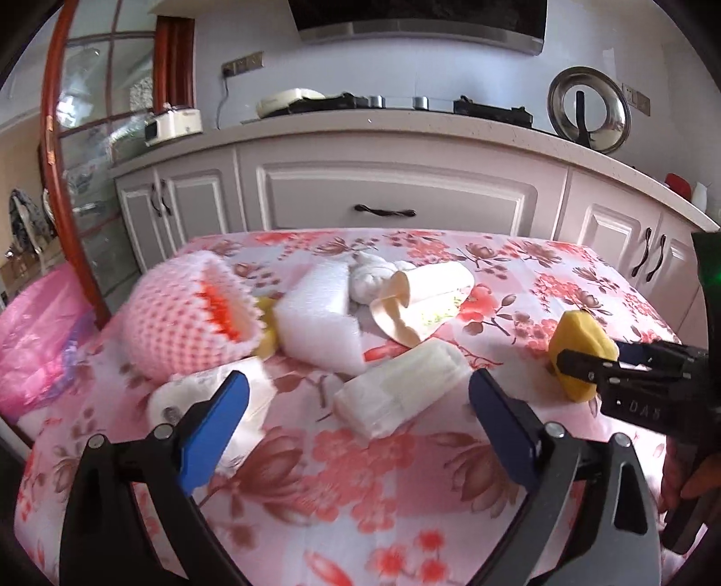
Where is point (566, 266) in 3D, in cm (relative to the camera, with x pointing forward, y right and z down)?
(35.7, 33.2, -4.9)

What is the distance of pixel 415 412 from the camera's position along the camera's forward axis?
15.9cm

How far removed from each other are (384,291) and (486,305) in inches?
5.06

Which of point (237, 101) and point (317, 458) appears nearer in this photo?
point (317, 458)

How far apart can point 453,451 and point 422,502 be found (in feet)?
0.129

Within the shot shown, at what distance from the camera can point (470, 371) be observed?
0.666 feet

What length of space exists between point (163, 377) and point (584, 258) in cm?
61.4

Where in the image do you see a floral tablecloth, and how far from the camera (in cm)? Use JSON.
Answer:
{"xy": [361, 487], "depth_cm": 13.3}

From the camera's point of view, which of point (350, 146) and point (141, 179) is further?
point (141, 179)

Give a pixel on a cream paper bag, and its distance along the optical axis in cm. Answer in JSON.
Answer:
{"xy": [428, 293], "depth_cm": 22.1}

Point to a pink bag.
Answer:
(36,334)

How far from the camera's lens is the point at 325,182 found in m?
0.560

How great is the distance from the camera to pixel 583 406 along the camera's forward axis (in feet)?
0.522

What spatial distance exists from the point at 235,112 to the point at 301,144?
2.970ft

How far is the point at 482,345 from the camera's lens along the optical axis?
0.743ft

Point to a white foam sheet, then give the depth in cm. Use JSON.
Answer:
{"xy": [320, 325], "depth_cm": 18.5}

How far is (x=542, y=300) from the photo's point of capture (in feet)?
0.919

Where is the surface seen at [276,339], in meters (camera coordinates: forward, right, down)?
(0.208, -0.065, 0.033)

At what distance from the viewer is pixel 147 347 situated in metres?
0.136

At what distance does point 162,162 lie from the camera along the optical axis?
0.635 meters

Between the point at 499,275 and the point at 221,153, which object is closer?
the point at 499,275

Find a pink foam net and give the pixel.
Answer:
[189, 325]

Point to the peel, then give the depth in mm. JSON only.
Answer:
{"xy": [581, 334], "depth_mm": 158}
